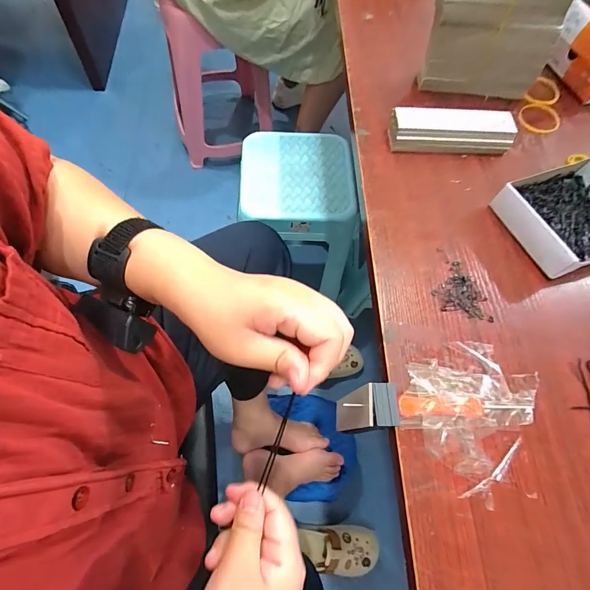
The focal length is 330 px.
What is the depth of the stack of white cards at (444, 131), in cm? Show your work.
Endpoints: (388, 129), (516, 134)
Physical span ≈ 13.8 cm
Apparent span = sqrt((516 - 388)^2 + (134 - 129)^2) = 128 px
Distance from the camera = focal length * physical span / apparent span = 330 * 13.8 / 128 = 35.6 cm
